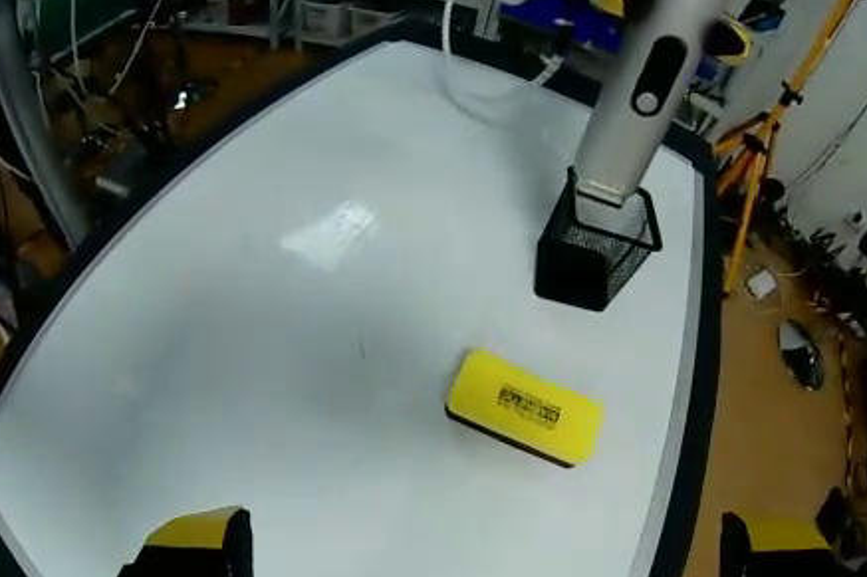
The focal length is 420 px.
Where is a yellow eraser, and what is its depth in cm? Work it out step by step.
Pixel: (496, 397)
Edge pixels: (457, 379), (594, 441)
Apparent size = √((594 − 457)² + (441 − 379)²) = 150 px
Physical size ≈ 10.9 cm
Distance from the camera = focal length × physical size / apparent size = 420 × 10.9 / 150 = 30.5 cm
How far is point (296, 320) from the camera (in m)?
0.310
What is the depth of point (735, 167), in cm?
145.5
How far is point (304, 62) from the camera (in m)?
1.885
